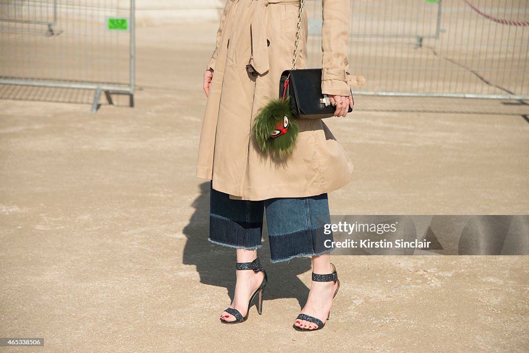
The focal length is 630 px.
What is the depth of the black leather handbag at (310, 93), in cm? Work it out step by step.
Endpoints: (278, 96), (328, 96)
Real span ≈ 21.4 cm
Apparent span = 328 − 278 = 50 px
Depth = focal length × real span ÷ apparent span = 630 × 21.4 ÷ 50 = 269.6 cm
